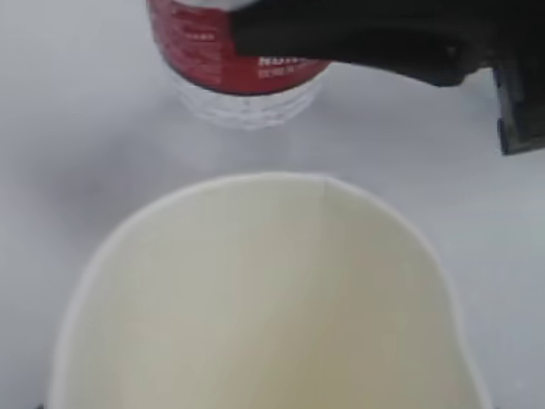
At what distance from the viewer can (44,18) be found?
0.349 m

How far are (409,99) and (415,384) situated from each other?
0.235m

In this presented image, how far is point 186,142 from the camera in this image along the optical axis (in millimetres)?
302

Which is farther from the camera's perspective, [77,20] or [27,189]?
[77,20]

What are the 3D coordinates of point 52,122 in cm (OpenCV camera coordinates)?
(-9.6, -3.5, 30.1)

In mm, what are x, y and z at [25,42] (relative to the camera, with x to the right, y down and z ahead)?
(-119, -78, 335)

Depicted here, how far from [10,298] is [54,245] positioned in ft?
0.086

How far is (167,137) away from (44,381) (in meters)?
0.122

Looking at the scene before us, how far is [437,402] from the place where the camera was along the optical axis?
10.8 cm

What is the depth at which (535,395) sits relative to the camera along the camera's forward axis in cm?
23.8

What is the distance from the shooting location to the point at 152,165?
0.957 feet

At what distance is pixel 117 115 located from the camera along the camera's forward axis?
30.9cm

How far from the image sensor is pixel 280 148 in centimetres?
30.7

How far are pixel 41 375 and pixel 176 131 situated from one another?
0.411ft

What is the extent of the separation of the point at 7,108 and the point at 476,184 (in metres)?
0.208

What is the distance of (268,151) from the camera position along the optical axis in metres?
0.305

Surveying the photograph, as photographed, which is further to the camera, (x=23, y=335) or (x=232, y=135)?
(x=232, y=135)

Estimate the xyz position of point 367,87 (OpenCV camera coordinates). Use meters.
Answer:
(0.047, -0.057, 0.341)

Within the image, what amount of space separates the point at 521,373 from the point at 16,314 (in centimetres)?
17.7

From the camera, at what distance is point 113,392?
113mm

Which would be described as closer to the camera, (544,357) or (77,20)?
(544,357)
